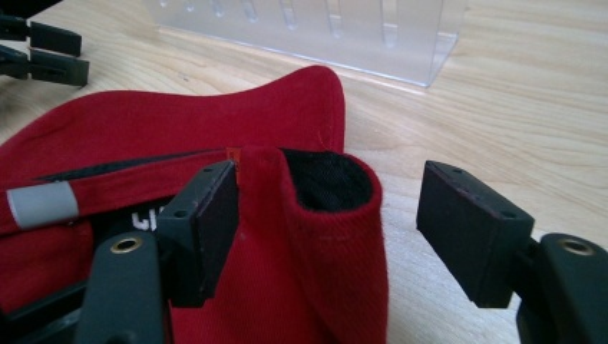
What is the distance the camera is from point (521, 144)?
0.171m

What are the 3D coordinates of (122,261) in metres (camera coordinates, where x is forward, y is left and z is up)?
(0.060, 0.035, -0.018)

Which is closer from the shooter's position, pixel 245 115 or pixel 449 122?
pixel 449 122

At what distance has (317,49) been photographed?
237mm

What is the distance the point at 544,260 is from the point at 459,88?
0.170 m

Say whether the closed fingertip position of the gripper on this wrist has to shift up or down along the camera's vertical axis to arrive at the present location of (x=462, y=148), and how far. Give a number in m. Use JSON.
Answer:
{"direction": "up", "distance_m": 0.020}

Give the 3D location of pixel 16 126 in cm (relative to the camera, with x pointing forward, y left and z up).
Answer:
(26.7, 24.7, 3.9)

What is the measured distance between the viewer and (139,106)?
0.228 meters

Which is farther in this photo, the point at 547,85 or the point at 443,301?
the point at 547,85

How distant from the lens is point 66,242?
6.08 inches

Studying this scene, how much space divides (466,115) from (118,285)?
0.196 m

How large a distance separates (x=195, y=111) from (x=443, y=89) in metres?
0.172

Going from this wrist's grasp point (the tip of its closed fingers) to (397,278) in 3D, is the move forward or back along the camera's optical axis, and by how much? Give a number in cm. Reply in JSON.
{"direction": "forward", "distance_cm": 2.8}

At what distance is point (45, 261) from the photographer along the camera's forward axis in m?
0.149

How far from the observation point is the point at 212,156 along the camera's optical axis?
17.5cm

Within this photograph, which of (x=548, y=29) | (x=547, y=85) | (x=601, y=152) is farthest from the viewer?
(x=548, y=29)

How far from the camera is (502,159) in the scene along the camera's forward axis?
16.7 centimetres

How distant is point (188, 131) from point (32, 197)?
0.304 feet

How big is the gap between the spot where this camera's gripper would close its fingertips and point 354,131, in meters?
0.093

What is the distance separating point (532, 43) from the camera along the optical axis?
0.712 feet

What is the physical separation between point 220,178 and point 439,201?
64mm

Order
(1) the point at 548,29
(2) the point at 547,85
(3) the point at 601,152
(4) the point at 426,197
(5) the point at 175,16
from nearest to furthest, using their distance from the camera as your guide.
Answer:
(4) the point at 426,197 → (3) the point at 601,152 → (2) the point at 547,85 → (1) the point at 548,29 → (5) the point at 175,16

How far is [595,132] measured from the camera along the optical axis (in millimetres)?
167

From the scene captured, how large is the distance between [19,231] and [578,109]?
11.88 inches

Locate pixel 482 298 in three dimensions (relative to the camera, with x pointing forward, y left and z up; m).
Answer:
(0.075, -0.043, -0.031)

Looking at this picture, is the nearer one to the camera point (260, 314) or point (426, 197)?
point (426, 197)

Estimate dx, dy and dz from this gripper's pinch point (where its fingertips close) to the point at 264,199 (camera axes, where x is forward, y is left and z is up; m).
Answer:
(0.042, 0.028, -0.007)
